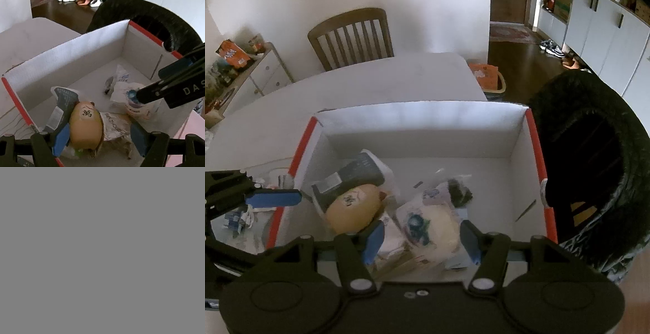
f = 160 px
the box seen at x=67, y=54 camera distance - 275mm
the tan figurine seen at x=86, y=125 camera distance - 211mm
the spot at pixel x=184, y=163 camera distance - 60mm
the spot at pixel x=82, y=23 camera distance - 1913mm
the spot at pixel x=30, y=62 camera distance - 224mm
